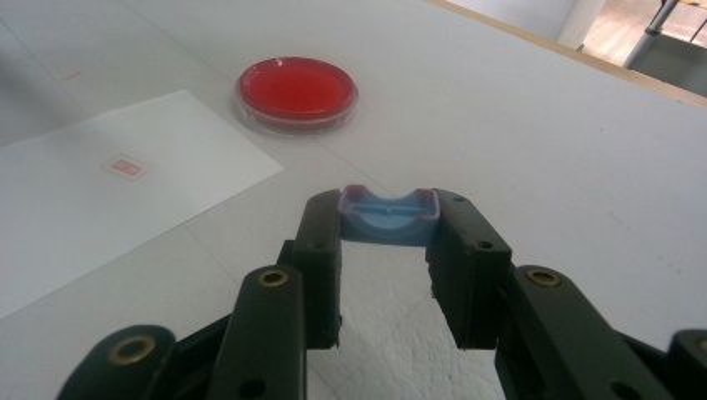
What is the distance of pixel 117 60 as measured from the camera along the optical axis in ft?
0.854

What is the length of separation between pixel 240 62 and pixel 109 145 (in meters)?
0.122

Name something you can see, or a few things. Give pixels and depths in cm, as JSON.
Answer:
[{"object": "dish", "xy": [297, 90], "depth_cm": 23.6}]

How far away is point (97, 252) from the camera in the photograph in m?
0.151

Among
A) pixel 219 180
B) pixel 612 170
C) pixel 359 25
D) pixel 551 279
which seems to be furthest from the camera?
pixel 359 25

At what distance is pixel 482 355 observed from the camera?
0.139 m

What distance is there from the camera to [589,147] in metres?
0.252

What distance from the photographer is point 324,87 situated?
0.795ft

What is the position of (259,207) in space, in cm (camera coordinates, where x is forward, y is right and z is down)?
(17.8, -4.6, 0.4)

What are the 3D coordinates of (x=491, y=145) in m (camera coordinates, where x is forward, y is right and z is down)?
(0.239, 0.091, -0.035)

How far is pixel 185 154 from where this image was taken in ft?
0.653

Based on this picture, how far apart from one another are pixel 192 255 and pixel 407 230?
111 millimetres

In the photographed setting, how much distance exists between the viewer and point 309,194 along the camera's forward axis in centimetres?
18.9

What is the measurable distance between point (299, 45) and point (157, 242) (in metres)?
0.220

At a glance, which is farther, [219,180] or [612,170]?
[612,170]

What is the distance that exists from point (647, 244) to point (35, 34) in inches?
17.01

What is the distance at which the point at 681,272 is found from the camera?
0.592 feet

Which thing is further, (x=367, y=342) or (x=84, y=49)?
(x=84, y=49)
